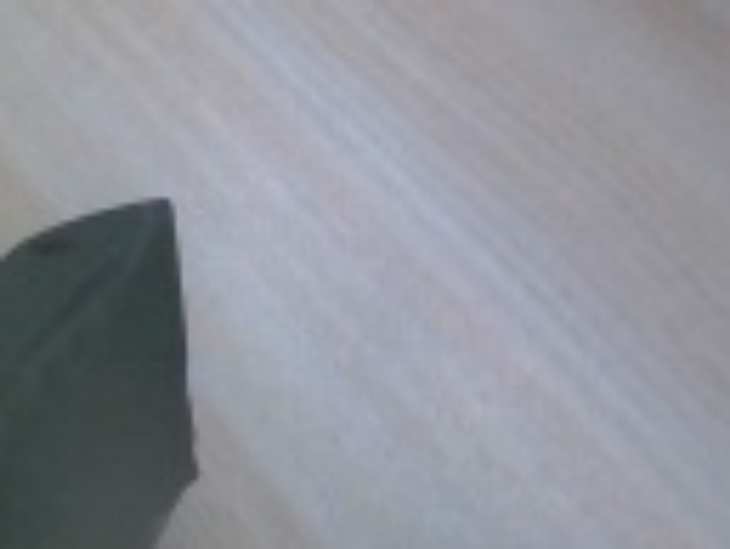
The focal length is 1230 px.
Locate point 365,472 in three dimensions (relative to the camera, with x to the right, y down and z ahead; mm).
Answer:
(1, 20, 127)

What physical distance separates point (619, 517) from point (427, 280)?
0.113ft

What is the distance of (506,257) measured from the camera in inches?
5.48

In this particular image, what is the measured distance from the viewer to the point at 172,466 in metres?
0.124

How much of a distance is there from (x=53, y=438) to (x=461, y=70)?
0.291ft

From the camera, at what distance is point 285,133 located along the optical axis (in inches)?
5.99

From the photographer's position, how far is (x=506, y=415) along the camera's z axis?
0.129 metres

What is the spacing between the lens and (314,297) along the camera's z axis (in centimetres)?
13.9

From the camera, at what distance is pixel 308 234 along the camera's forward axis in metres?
0.144

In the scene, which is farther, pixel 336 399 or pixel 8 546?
pixel 336 399

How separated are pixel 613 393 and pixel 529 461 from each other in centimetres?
1.2

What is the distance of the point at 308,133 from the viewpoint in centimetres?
15.2

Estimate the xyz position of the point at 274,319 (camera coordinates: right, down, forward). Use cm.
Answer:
(-0.9, 0.5, 13.8)

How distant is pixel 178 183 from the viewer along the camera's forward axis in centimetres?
15.0

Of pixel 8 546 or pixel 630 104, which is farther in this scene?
pixel 630 104

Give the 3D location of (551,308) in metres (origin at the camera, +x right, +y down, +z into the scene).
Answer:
(0.021, 0.004, 0.135)

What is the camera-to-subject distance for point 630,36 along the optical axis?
0.155 metres

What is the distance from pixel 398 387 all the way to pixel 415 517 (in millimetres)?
15

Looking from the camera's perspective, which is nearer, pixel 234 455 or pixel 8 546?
pixel 8 546

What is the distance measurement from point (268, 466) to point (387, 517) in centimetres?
1.3

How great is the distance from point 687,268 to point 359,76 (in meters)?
0.049
